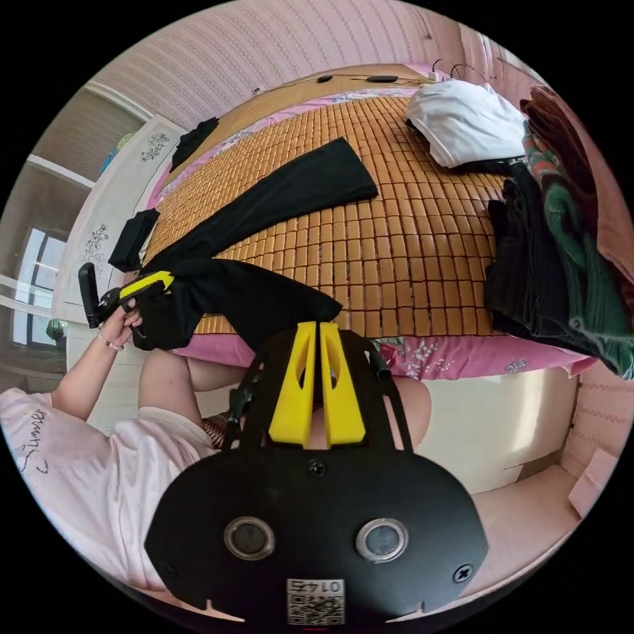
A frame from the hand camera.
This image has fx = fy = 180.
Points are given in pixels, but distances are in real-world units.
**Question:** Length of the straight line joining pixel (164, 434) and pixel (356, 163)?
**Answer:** ~84.1 cm

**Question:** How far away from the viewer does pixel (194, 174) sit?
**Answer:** ~78.2 cm

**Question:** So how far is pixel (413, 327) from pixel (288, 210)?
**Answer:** ~40.4 cm

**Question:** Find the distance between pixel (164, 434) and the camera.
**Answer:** ~31.0 cm

